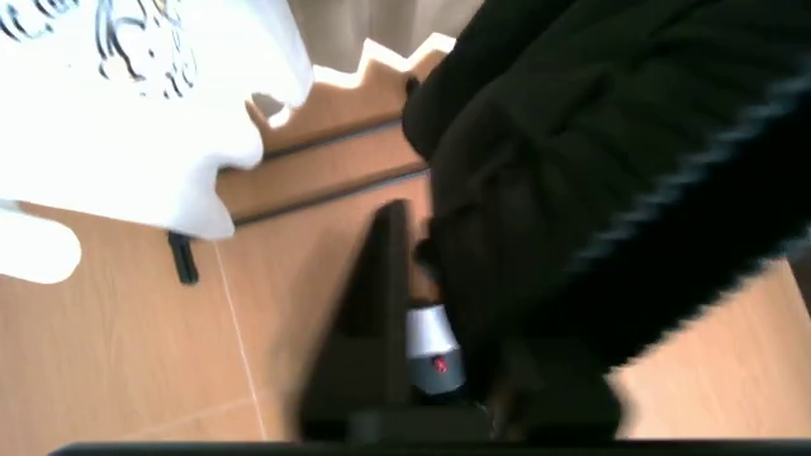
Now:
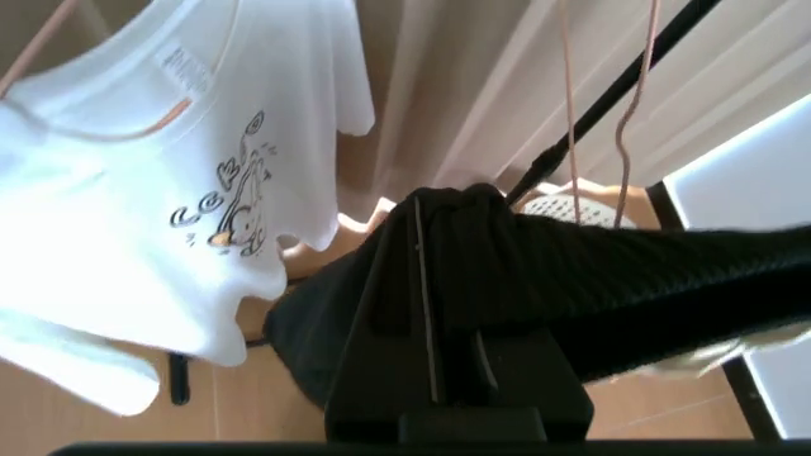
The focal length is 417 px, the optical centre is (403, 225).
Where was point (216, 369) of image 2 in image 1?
[218, 246]
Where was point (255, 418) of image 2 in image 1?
[266, 292]
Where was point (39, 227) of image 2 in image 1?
out of view
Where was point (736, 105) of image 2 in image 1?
out of view
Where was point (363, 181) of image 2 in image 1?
[336, 18]
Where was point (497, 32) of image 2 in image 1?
out of view
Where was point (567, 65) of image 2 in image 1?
out of view
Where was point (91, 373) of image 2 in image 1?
out of view
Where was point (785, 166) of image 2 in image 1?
out of view
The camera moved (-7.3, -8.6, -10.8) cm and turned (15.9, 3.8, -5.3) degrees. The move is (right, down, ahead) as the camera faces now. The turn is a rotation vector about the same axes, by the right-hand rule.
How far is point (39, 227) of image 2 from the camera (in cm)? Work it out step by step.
In image 1: out of view, so can't triangulate
Depth by eye: about 27.3 cm
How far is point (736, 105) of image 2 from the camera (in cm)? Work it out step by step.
In image 1: out of view, so can't triangulate
Depth by eye: about 115.6 cm
